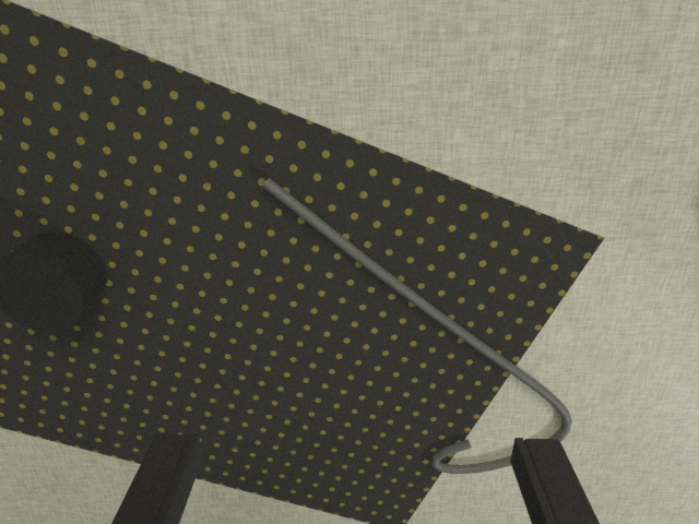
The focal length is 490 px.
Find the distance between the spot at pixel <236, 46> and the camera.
0.241 meters

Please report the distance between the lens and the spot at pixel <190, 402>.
0.347 meters

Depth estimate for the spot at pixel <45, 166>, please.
0.269 meters

